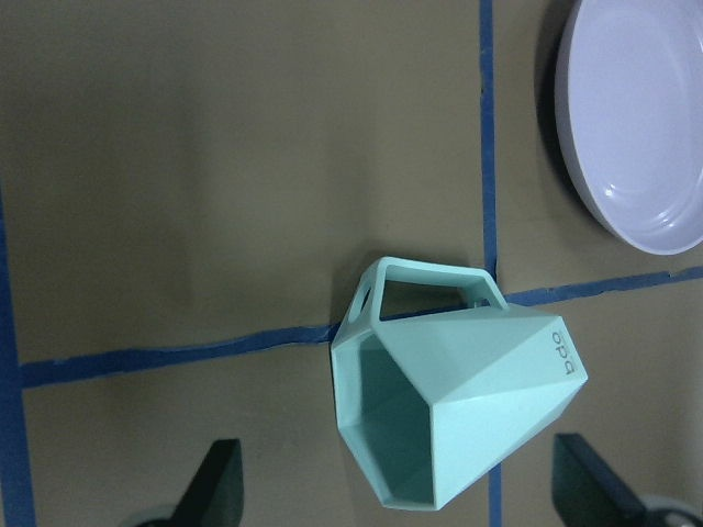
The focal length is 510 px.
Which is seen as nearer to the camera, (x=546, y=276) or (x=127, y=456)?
(x=127, y=456)

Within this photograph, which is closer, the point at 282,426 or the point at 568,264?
the point at 282,426

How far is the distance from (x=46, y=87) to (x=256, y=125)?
0.082m

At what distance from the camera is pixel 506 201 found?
0.304 meters

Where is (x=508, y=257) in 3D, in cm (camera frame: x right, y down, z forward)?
(9.3, -0.5, 30.8)

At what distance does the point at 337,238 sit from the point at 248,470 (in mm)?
118

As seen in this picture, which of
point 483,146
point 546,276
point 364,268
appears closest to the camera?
point 364,268

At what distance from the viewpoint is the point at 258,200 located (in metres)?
0.233

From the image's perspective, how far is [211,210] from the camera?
0.734ft

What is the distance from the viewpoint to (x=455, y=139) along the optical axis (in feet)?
0.929

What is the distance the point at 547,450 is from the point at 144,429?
253 millimetres

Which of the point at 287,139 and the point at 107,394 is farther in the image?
the point at 287,139

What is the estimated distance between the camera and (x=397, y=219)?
269 mm

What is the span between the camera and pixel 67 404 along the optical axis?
20.2 cm

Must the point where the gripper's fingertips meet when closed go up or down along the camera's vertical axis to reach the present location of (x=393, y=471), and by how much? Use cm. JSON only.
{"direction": "down", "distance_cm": 4.2}

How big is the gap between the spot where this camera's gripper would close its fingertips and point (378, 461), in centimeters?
9.7

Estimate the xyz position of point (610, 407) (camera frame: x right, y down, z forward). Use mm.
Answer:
(183, 102, 364)

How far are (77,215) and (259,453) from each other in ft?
0.436

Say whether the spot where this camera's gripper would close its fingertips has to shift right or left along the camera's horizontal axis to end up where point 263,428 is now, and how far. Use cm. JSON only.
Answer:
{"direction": "left", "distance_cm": 5.6}

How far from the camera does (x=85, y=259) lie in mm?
202

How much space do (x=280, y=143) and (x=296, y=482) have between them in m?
0.164

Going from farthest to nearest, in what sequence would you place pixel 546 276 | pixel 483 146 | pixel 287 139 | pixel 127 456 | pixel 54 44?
pixel 546 276, pixel 483 146, pixel 287 139, pixel 127 456, pixel 54 44

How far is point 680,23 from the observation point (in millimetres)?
357

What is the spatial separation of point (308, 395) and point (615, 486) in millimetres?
160

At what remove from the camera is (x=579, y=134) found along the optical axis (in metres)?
0.317

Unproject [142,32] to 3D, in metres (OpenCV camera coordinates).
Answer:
(-0.086, -0.095, 0.206)

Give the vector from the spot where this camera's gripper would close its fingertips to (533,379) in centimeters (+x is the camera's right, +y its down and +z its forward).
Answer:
(6.7, -0.7, 6.7)
